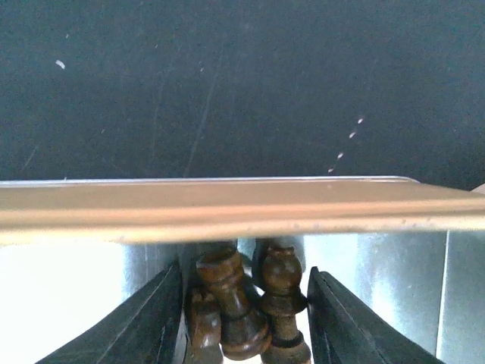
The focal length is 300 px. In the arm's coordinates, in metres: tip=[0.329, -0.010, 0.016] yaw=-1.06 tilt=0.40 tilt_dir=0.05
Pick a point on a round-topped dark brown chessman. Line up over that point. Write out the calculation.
Round-topped dark brown chessman: at (283, 299)
Going straight down, the gripper lands at: (245, 286)
Gap right in the picture: about 0.011 m
Gap up in the picture: about -0.001 m
Picture right, in the arm's axes = (cos(yaw), sin(yaw)) = (cos(-1.06), sin(-1.06)) = (0.489, -0.872)
Picture up, in the arm's axes = (-sin(yaw), cos(yaw)) = (0.872, 0.489)
Move = gap right * picture right + gap up * picture up = 0.011 * (0.489, -0.872) + (-0.001) * (0.872, 0.489) = (0.005, -0.010) m
New position = tip + move = (0.329, -0.010) + (0.005, -0.010) = (0.334, -0.020) m
Length of the move = sqrt(0.005^2 + (-0.010)^2) = 0.011 m
Lined up to begin with (within 0.02 m)? 0.011 < 0.02, so yes
